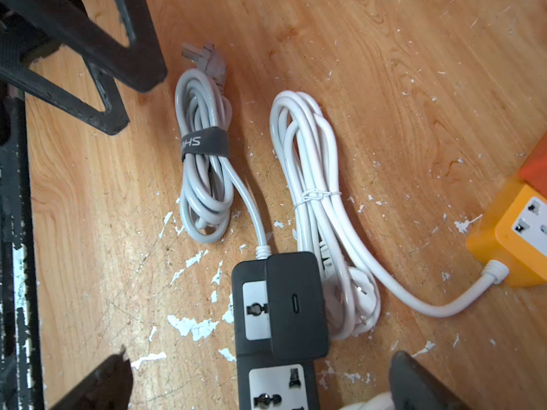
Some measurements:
The distance from the camera to the spot at (142, 255) is 223 mm.
The distance from the camera to the spot at (487, 233) is 214 mm.
The distance from the camera to the spot at (449, 345) is 209 mm.
The distance from the camera to the spot at (234, 365) is 199 mm.
The distance from the camera to the spot at (47, 163) is 248 mm.
The distance from the camera to the spot at (366, 209) is 242 mm.
Measured from the camera, the spot at (513, 244) is 205 mm away.
The 3D distance between the spot at (513, 244) and the spot at (142, 255) comes to 279 mm.
